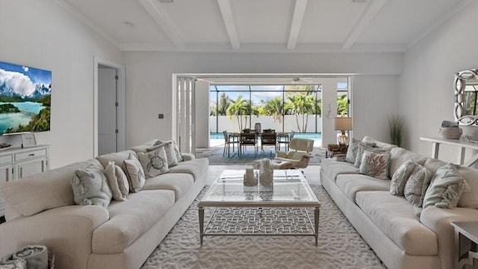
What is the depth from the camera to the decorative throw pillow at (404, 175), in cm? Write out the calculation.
Edges: (409, 159), (394, 195)
Actual size parallel to the image plane: about 40.8 cm
Apparent size = sqrt((409 - 394)^2 + (195 - 159)^2) = 39 px
Focal length: about 290 px
Depth = focal length * actual size / apparent size = 290 * 40.8 / 39 = 303.4 cm
